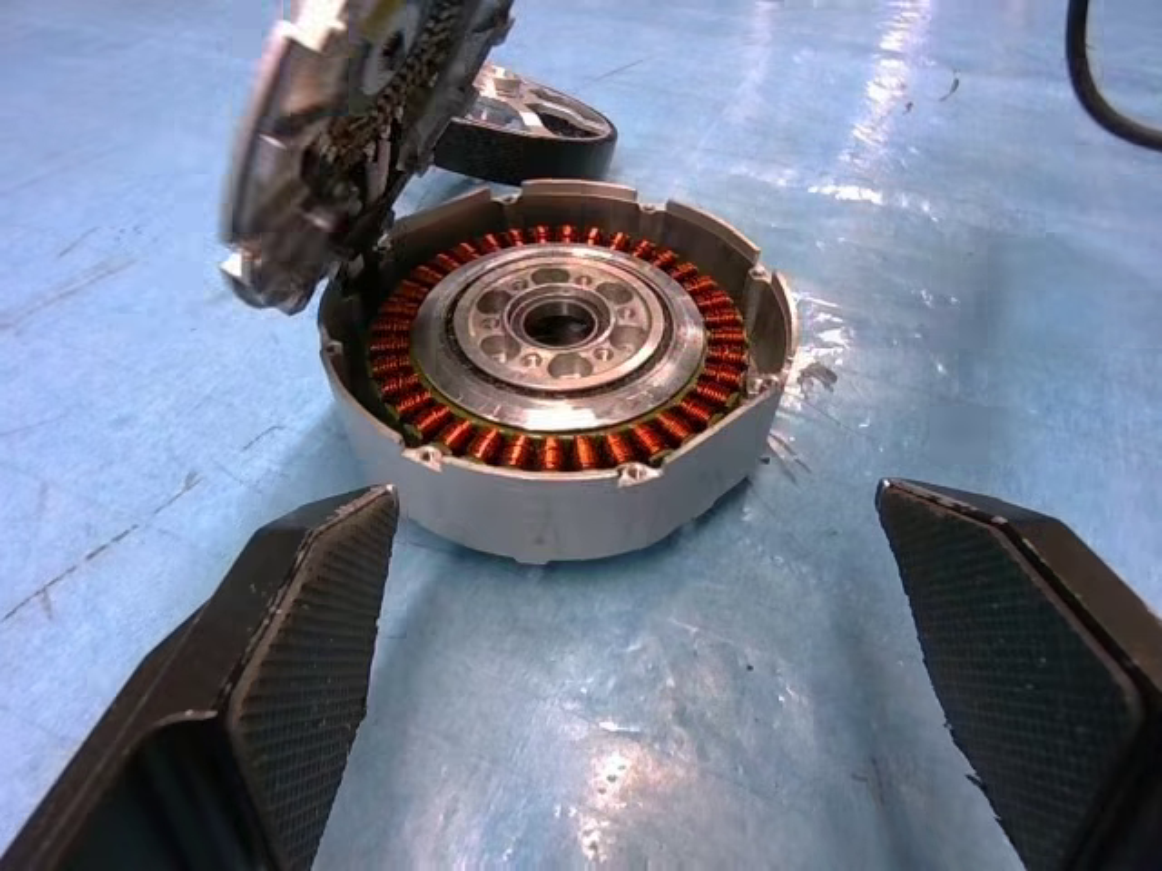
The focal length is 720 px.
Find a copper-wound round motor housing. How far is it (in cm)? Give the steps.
Location: (558, 354)
Endpoints: (338, 404), (796, 334)
Size in pixels = √((796 - 338)² + (404 - 334)²) = 463 px
Actual size ≈ 8.7 cm
Distance from the camera = focal length · actual size / size in pixels = 720 · 8.7 / 463 = 13.5 cm
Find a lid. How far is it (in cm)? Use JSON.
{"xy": [365, 80], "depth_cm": 10.6}
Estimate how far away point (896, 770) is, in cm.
11.4
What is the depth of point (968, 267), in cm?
21.6
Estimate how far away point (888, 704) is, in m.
0.121
